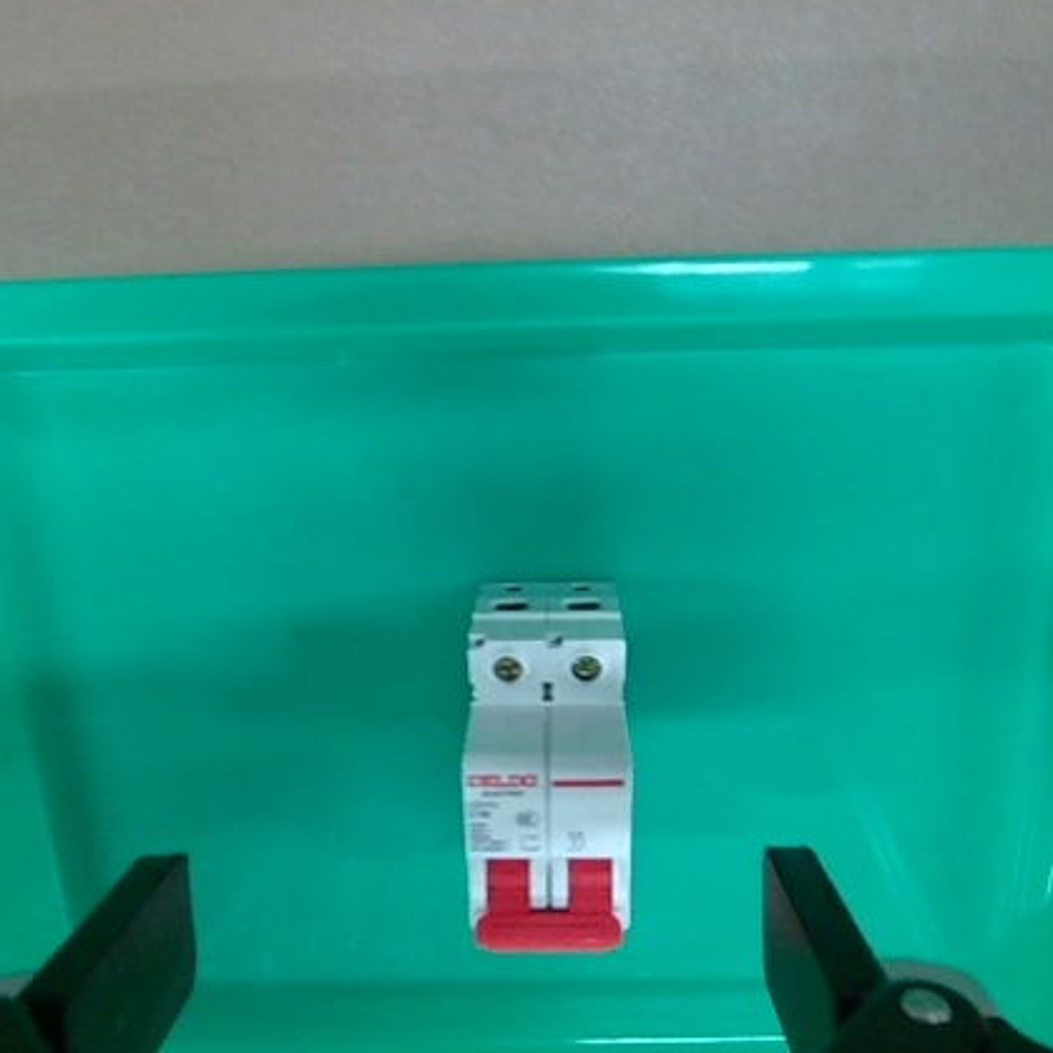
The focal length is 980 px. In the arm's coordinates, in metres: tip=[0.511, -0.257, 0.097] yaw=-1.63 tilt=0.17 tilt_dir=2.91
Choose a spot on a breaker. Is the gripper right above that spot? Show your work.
Breaker: at (549, 742)
Spot straight below the gripper: (494, 733)
Offset right in the picture ≈ 0.012 m
Offset up in the picture ≈ -0.002 m
Picture right, in the arm's axes = (cos(yaw), sin(yaw)) = (cos(-1.63), sin(-1.63)) = (-0.059, -0.998)
Picture up, in the arm's axes = (-sin(yaw), cos(yaw)) = (0.998, -0.059)
Move = offset right · picture right + offset up · picture up = 0.012 · (-0.059, -0.998) + (-0.002) · (0.998, -0.059) = (-0.003, -0.012) m
Target = tip + move = (0.511, -0.257) + (-0.003, -0.012) = (0.508, -0.269) m
Distance to move = √((-0.003)² + (-0.012)²) = 0.012 m
Lined up (within 0.02 m)? 0.012 < 0.02, so yes
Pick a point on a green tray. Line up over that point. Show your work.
Green tray: at (164, 534)
Spot straight below the gripper: (494, 733)
Offset right in the picture ≈ -0.090 m
Offset up in the picture ≈ 0.027 m
Picture right, in the arm's axes = (cos(yaw), sin(yaw)) = (cos(-1.63), sin(-1.63)) = (-0.059, -0.998)
Picture up, in the arm's axes = (-sin(yaw), cos(yaw)) = (0.998, -0.059)
Move = offset right · picture right + offset up · picture up = -0.090 · (-0.059, -0.998) + 0.027 · (0.998, -0.059) = (0.032, 0.088) m
Target = tip + move = (0.511, -0.257) + (0.032, 0.088) = (0.543, -0.169) m
Distance to move = √(0.032² + 0.088²) = 0.094 m
Already lined up (within 0.02 m)? 0.094 ≥ 0.02, so no
